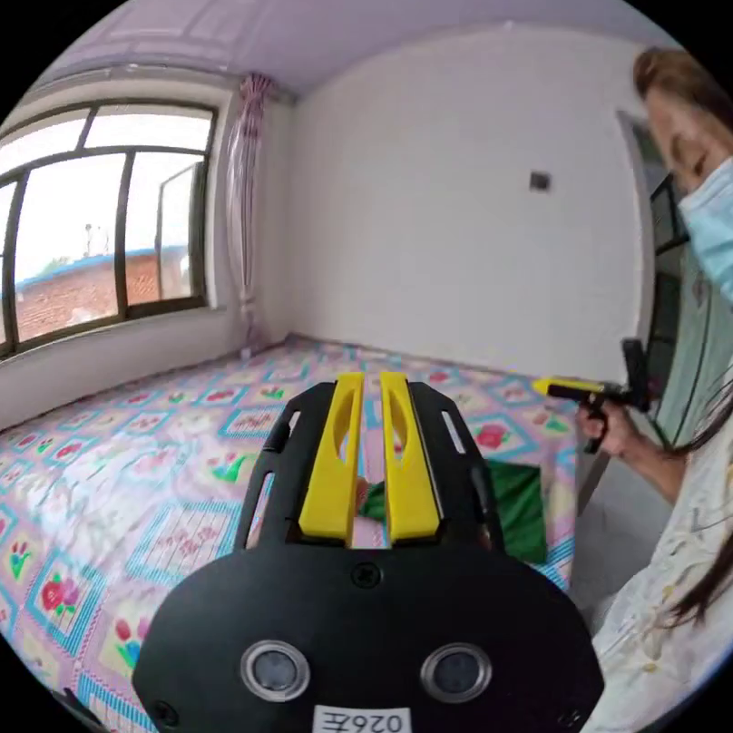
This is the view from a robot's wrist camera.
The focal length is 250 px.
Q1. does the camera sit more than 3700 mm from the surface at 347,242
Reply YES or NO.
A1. NO

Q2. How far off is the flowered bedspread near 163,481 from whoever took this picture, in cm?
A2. Around 53 cm.

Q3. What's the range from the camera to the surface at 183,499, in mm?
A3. That's 490 mm.

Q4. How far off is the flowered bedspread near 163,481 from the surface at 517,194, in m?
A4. 1.71 m or so.

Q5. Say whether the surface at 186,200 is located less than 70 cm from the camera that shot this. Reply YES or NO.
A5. NO

